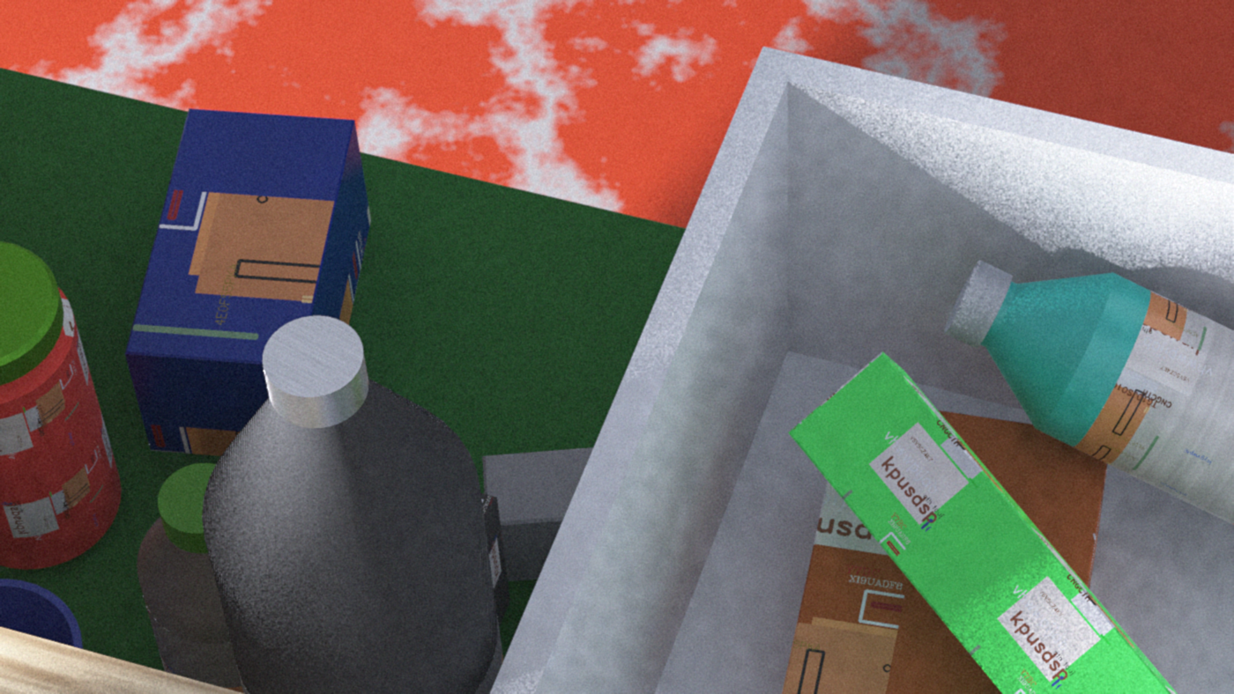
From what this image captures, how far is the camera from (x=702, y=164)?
91.02 inches

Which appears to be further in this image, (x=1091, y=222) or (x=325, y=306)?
(x=325, y=306)

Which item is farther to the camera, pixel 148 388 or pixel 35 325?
pixel 148 388

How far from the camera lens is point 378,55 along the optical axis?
2.383 m

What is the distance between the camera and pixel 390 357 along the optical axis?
4.550ft

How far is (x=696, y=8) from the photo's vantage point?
7.866 ft

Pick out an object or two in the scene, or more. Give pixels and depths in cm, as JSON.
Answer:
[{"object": "box", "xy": [241, 266], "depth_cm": 133.2}]

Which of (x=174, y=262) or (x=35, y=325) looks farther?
(x=174, y=262)

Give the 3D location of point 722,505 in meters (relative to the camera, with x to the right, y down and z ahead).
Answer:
(0.041, 0.062, 1.322)

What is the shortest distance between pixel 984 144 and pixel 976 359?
0.432 ft

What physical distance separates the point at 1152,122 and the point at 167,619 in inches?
49.17

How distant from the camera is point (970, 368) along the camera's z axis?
52.93 inches

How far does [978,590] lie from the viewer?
1.172 m

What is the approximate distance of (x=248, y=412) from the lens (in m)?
1.332

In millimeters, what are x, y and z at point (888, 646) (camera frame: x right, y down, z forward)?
(98, 108, 1216)

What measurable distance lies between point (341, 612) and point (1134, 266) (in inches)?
14.70

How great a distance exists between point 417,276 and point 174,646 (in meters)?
0.241

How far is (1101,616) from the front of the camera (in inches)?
45.56
